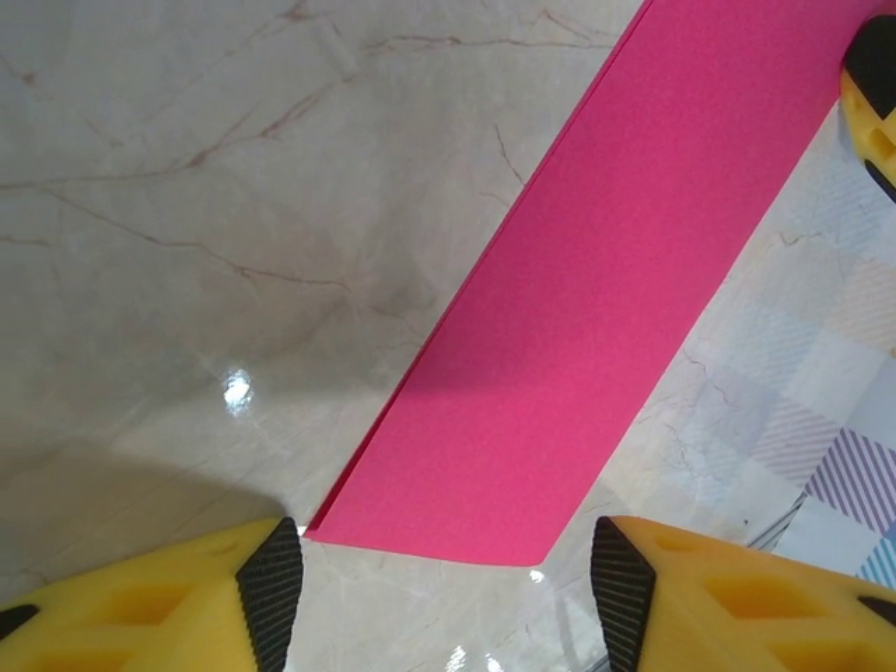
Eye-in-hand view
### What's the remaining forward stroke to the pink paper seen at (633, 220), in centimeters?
About 5.0 cm

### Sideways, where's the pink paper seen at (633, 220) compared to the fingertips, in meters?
Right by 0.041 m

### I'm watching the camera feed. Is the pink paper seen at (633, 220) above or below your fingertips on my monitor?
Above

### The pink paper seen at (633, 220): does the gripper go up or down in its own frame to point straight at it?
Up

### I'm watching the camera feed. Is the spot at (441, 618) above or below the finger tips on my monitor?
Below

